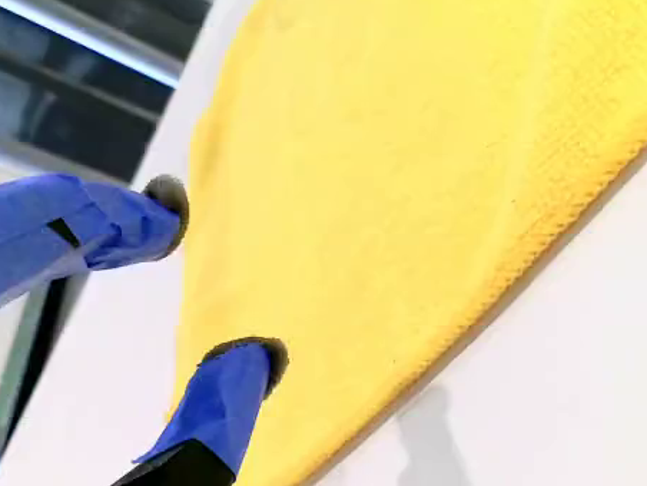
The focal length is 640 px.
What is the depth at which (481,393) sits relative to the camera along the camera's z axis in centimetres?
14.5

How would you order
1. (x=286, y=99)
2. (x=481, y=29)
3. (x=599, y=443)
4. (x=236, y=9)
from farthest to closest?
(x=236, y=9), (x=286, y=99), (x=481, y=29), (x=599, y=443)

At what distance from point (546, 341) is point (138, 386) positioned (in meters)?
0.266

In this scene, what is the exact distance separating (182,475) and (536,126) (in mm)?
107

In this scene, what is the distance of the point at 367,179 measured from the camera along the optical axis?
20.8cm

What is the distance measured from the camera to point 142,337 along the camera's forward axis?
1.219 feet

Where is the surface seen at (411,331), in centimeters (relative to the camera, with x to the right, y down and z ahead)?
(2.3, 2.3, 16.5)

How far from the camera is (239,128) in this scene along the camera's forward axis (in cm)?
32.5

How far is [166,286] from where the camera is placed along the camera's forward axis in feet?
1.209

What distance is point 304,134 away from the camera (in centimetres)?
26.0

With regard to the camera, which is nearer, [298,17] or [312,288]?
[312,288]

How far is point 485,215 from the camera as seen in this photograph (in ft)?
0.509

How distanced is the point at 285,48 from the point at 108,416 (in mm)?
230

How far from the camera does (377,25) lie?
232 mm

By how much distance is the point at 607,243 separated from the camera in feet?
0.427

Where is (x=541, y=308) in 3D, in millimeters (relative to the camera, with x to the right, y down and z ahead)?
(46, 14, 138)

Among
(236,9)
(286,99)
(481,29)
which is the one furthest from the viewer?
(236,9)

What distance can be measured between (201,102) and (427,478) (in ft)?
1.091

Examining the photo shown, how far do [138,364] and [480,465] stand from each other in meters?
0.263

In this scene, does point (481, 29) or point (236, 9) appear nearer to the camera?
point (481, 29)

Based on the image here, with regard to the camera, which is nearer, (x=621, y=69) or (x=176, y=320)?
(x=621, y=69)

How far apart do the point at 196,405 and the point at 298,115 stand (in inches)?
6.99

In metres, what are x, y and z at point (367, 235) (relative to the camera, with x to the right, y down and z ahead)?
(0.013, -0.002, 0.198)
